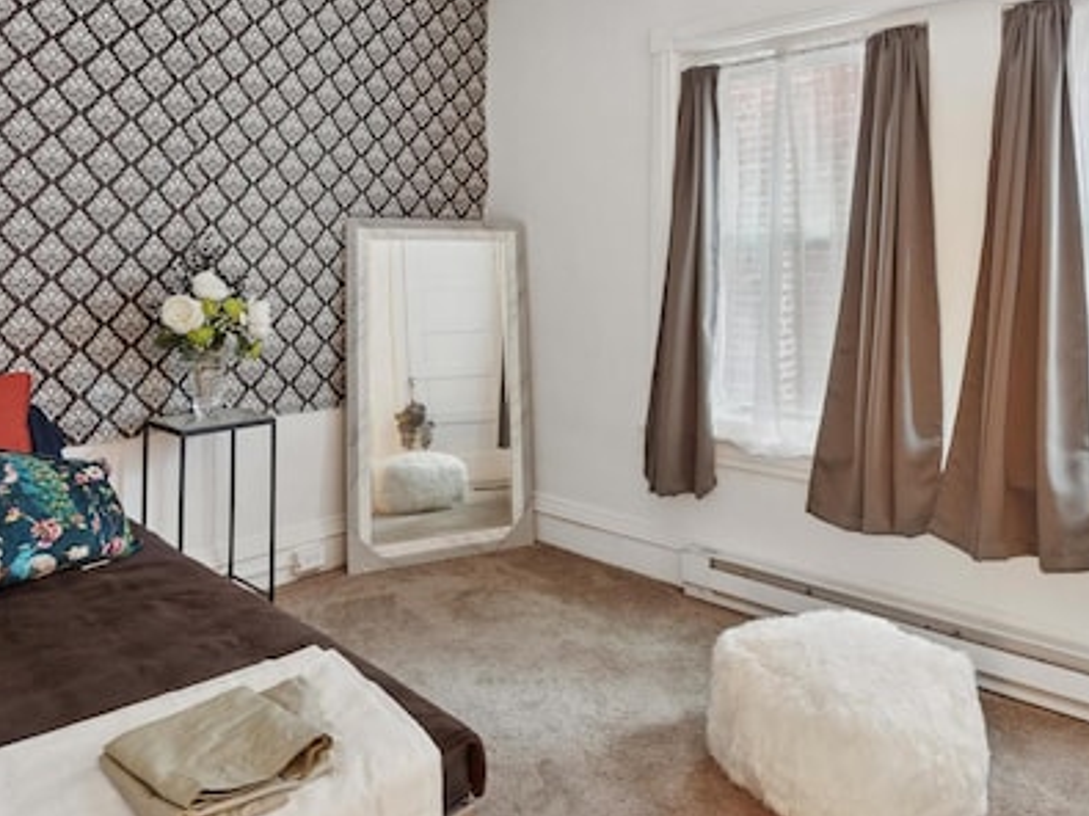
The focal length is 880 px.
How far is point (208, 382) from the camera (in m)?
3.064
